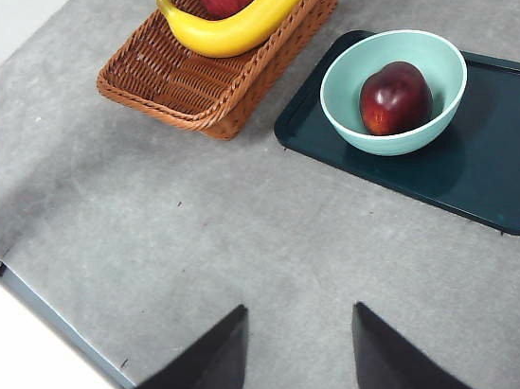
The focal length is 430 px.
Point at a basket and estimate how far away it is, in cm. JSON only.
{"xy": [191, 79], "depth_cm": 52.1}
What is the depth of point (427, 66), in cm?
38.6
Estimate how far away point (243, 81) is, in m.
0.41
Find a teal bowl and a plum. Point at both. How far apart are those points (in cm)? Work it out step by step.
Teal bowl: pixel (433, 132), depth ≈ 33.9 cm
Plum: pixel (395, 96), depth ≈ 35.0 cm
Gap in the image plane ≈ 4.2 cm
Depth gap = 35.0 − 33.9 = 1.1 cm
Distance = √(gap in the image plane² + depth gap²) = √(4.2² + 1.1²) = 4.3 cm
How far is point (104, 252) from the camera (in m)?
0.44
